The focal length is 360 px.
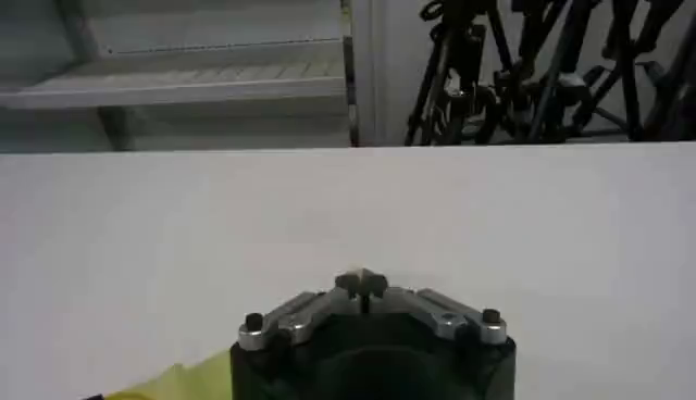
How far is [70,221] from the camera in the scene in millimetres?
305

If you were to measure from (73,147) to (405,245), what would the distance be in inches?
50.72

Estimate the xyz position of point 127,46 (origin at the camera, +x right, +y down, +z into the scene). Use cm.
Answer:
(-73.3, -52.4, 116.3)

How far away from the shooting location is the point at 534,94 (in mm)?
883

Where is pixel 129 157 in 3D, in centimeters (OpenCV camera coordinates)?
(-24.7, -5.6, 39.8)

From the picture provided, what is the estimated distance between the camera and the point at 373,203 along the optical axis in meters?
0.292

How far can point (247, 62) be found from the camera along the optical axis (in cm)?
95.7

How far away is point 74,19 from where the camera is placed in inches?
44.04

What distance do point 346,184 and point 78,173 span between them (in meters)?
0.289

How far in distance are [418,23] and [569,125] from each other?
55.5cm

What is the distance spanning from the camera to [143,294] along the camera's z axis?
23.1 cm

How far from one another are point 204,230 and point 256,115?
101.7cm

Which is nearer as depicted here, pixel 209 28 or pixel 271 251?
pixel 271 251

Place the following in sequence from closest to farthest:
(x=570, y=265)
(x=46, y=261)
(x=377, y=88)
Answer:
(x=570, y=265), (x=46, y=261), (x=377, y=88)

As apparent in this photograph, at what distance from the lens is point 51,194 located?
34.6 cm

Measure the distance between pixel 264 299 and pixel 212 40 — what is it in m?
1.140

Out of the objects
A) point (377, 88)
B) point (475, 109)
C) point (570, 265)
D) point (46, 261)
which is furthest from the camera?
point (377, 88)

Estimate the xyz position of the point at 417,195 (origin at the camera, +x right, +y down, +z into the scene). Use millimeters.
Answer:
(53, -10, 298)

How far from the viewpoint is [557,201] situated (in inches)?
10.92

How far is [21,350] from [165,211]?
13.2cm

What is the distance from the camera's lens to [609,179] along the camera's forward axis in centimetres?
29.5

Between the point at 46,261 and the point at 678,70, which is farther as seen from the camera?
the point at 678,70
